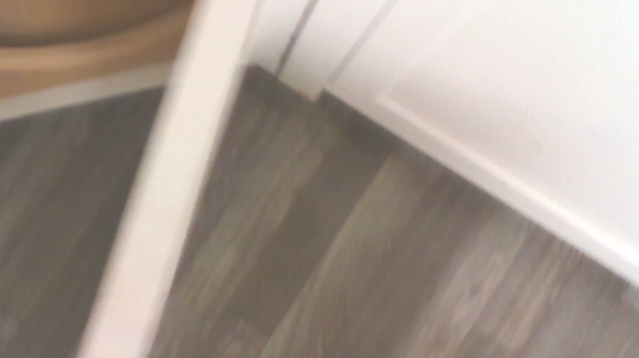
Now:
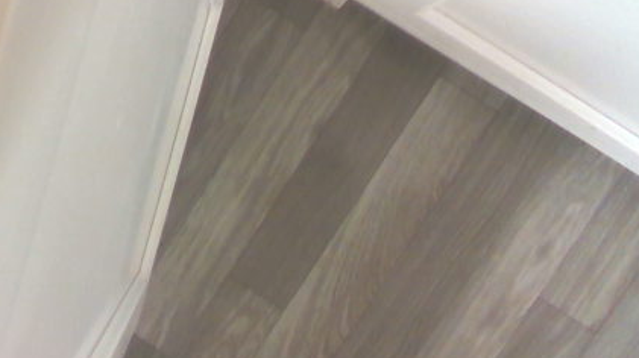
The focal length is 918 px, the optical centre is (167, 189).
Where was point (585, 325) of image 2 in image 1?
[510, 350]
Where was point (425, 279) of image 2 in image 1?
[383, 312]
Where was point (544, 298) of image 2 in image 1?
[476, 327]
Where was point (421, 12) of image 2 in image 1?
[377, 98]
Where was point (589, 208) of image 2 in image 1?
[508, 257]
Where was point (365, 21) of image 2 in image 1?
[333, 112]
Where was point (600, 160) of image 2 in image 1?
[515, 220]
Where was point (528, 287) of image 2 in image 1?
[464, 319]
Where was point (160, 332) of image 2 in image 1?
[169, 354]
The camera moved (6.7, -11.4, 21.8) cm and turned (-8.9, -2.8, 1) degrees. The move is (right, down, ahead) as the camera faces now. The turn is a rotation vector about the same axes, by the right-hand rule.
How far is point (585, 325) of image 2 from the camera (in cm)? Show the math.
Same point in image 1: (510, 350)
Lens distortion: small
With the camera's turn undone = (510, 350) rotated by (8.9, 2.8, -1) degrees = (558, 201)
Shift in y = 201 - 325 = -124 px
Pixels from centre = 201 - 189 = 12 px
Depth = (focal length * move down - pixels from centre * move ahead) / shift = (918 * (-11.4) - 12 * 21.8) / (-124) = (-10465.2 - 261.6) / (-124) = -10726.8 / (-124) = 86.5 cm
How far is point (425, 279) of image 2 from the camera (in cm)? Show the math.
Same point in image 1: (383, 312)
Lens distortion: small
With the camera's turn undone = (383, 312) rotated by (8.9, 2.8, -1) degrees = (430, 165)
Shift in y = 165 - 279 = -114 px
Pixels from centre = 165 - 189 = -24 px
Depth = (focal length * move down - pixels from centre * move ahead) / shift = (918 * (-11.4) - (-24) * 21.8) / (-114) = (-10465.2 - (-523.2)) / (-114) = -9942 / (-114) = 87.2 cm
